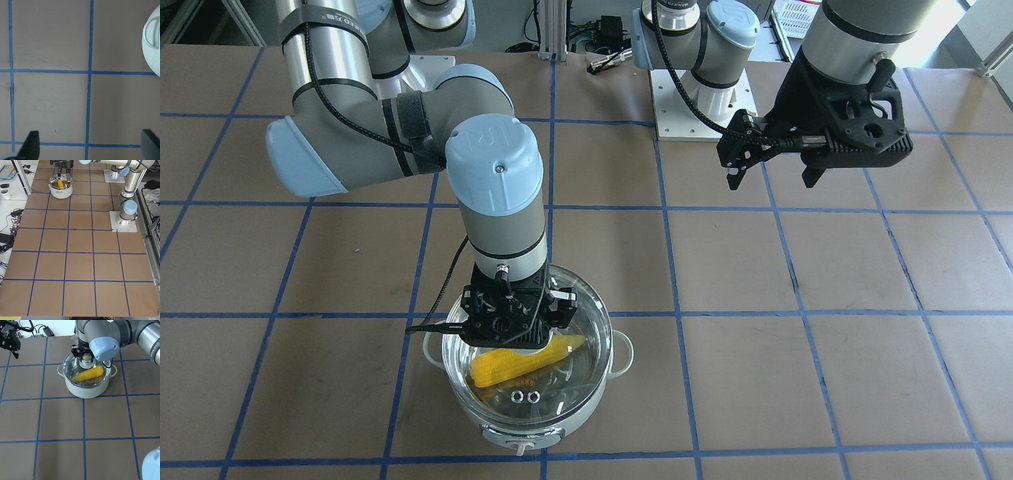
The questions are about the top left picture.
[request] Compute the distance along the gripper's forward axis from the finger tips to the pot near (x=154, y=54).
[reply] 26 centimeters
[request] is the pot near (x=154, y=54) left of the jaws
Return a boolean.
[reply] false
